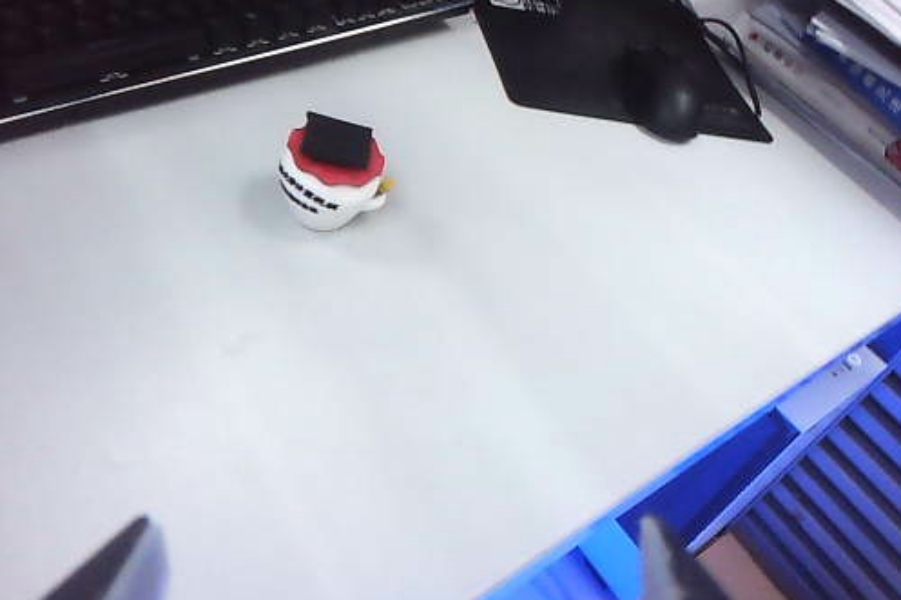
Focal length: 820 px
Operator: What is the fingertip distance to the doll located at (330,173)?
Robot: roughly 0.329 m
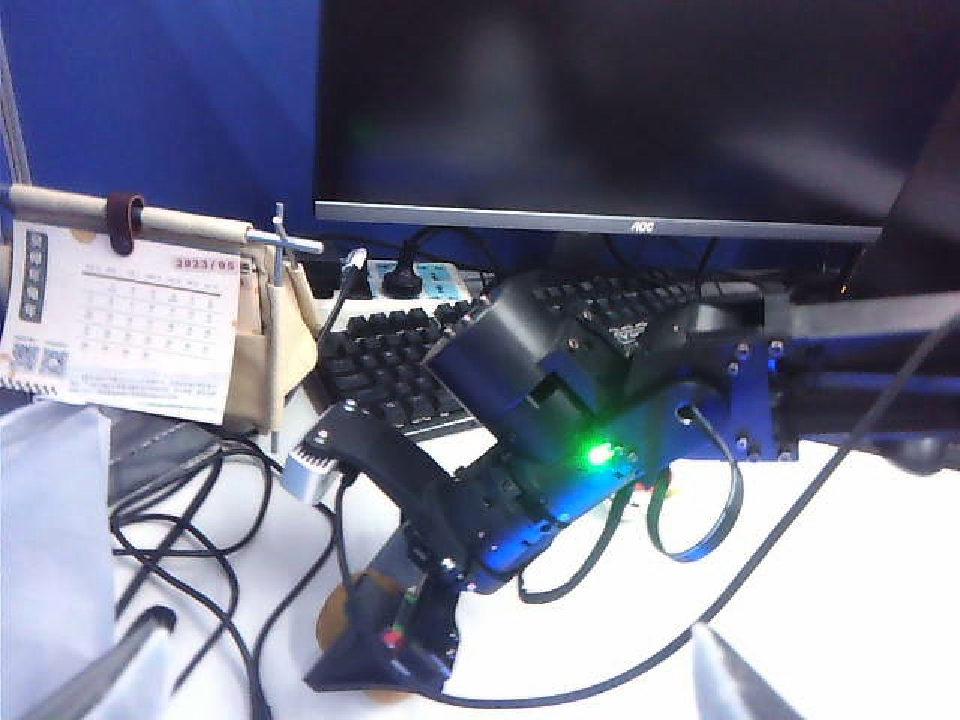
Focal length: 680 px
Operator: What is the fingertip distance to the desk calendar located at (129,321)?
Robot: roughly 0.426 m
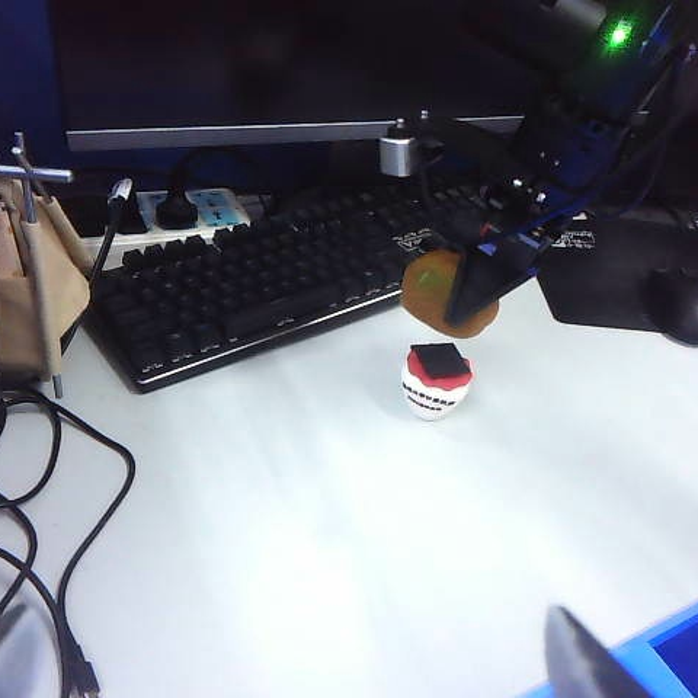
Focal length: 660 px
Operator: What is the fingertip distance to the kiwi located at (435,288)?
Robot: roughly 0.350 m
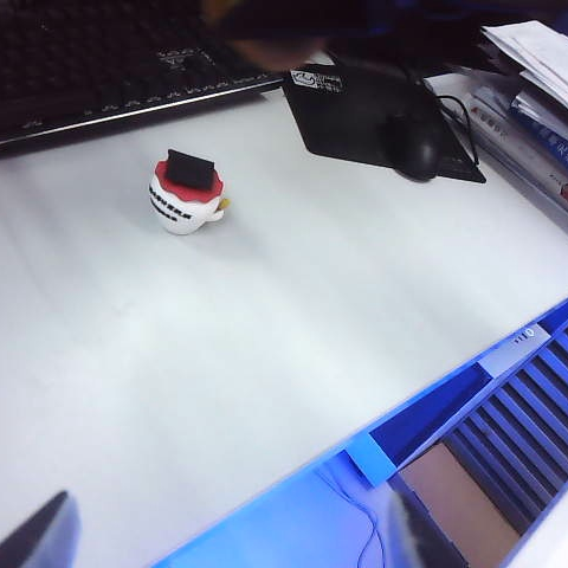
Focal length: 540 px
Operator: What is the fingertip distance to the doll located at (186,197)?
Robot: roughly 0.314 m
